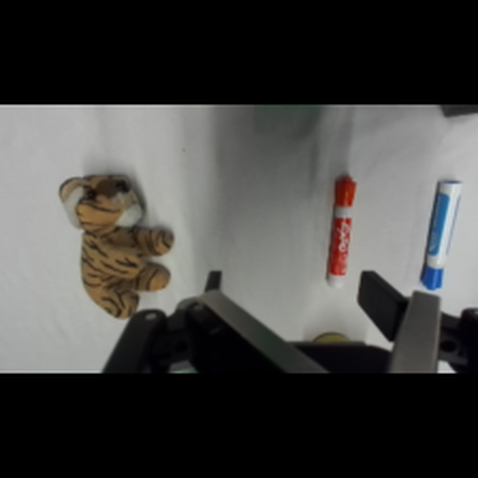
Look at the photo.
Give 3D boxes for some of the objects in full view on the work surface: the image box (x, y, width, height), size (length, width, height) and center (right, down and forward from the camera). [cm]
- tiger plush toy: [60, 175, 113, 143]; [13.1, 8.0, 7.3]; [-11.5, 0.3, 26.1] cm

